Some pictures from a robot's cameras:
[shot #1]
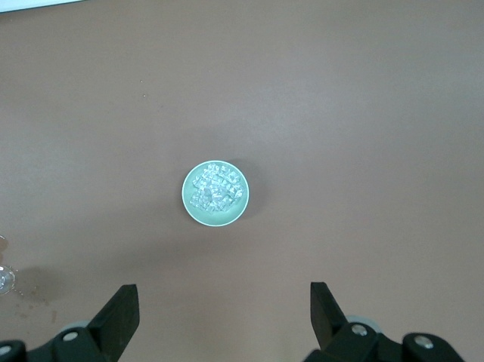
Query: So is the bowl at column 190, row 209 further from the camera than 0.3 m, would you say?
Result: Yes
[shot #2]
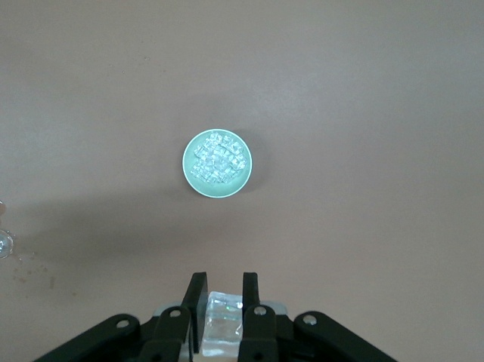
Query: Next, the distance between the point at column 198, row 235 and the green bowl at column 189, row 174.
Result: 0.147 m
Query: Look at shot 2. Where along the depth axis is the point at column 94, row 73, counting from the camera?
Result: 0.589 m
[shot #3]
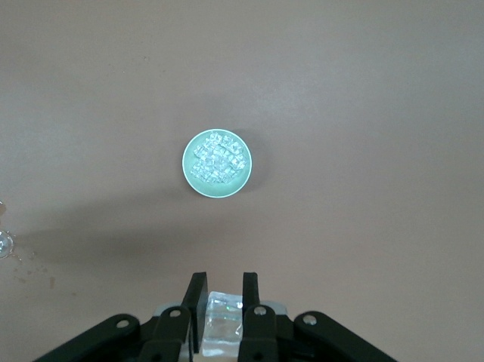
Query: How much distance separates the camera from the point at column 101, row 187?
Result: 0.626 m
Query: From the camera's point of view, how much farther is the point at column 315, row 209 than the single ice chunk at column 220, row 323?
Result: 0.490 m
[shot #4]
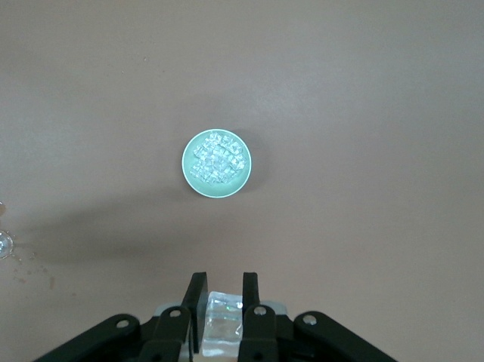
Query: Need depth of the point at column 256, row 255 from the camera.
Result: 0.653 m
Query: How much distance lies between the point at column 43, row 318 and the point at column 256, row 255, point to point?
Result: 0.520 m
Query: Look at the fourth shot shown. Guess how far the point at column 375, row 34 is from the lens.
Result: 0.581 m
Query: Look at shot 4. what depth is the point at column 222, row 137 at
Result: 0.579 m
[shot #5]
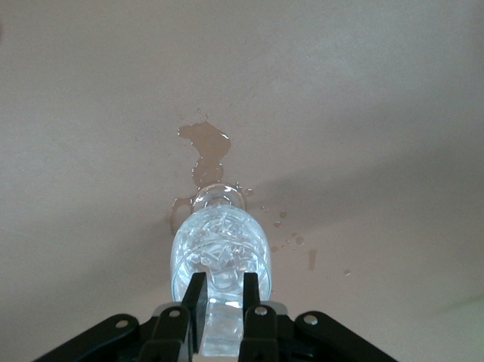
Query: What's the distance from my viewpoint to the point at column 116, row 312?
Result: 0.391 m
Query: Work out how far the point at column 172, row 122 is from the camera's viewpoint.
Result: 0.355 m
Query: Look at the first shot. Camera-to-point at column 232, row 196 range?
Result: 0.615 m
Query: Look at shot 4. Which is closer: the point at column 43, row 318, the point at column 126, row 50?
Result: The point at column 126, row 50
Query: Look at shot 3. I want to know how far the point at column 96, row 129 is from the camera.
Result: 0.608 m
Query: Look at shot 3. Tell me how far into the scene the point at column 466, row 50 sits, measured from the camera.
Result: 0.587 m
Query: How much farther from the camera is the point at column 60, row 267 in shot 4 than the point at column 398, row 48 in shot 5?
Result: 0.293 m
